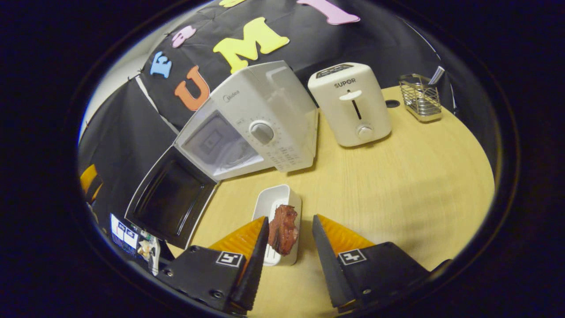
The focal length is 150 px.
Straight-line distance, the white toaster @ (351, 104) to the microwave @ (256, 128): 163 millimetres.
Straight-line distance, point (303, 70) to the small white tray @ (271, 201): 590 millimetres.
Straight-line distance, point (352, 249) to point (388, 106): 385 millimetres.
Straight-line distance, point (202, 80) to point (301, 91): 654 millimetres.
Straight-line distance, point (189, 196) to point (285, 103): 440 millimetres.
